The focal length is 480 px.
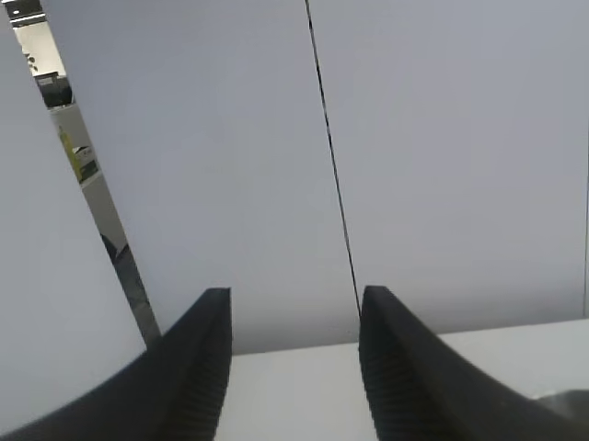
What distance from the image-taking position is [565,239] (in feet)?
2.445

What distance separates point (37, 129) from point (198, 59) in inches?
9.01

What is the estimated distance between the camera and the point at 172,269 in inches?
32.39

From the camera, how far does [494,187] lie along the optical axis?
71.5 centimetres

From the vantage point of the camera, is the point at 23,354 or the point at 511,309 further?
the point at 511,309

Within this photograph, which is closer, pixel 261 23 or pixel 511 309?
pixel 261 23

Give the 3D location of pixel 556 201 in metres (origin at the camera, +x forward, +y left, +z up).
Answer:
(0.718, -0.383, 0.010)

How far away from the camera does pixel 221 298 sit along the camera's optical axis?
112 millimetres

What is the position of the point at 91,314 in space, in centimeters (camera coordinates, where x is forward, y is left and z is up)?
(71.4, 31.2, -15.9)

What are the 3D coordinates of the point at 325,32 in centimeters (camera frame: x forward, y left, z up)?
(63.3, -3.3, 23.4)

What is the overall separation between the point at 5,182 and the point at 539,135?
2.286ft

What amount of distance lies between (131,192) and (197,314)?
0.705 meters

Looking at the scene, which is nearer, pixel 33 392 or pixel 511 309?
pixel 33 392

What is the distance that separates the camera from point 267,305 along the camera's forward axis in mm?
846

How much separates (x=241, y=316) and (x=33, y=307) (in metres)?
0.357

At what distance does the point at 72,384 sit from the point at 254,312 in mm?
308

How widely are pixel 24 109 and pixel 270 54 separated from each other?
32.1 centimetres

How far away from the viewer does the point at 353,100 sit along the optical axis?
2.207ft

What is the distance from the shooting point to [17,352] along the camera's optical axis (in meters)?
0.560

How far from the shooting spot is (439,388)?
0.245 feet

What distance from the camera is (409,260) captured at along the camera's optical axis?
30.99 inches
